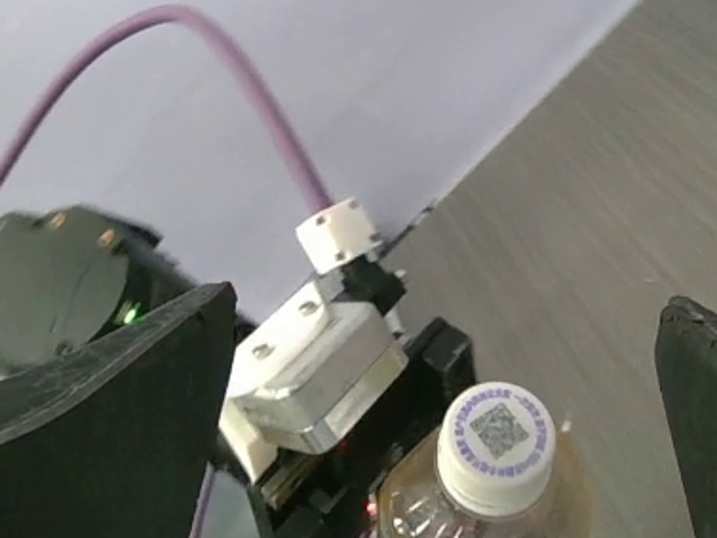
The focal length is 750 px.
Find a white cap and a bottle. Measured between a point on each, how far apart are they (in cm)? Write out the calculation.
White cap: at (497, 432), depth ≈ 19.1 cm
Bottle: at (484, 514), depth ≈ 19.6 cm
Difference in the image plane ≈ 2.3 cm
Depth difference = 19.6 − 19.1 = 0.5 cm
Total distance = √(difference in the image plane² + depth difference²) = √(2.3² + 0.5²) = 2.4 cm
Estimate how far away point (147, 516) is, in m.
0.109
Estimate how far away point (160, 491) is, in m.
0.114
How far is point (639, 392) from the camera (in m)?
0.520
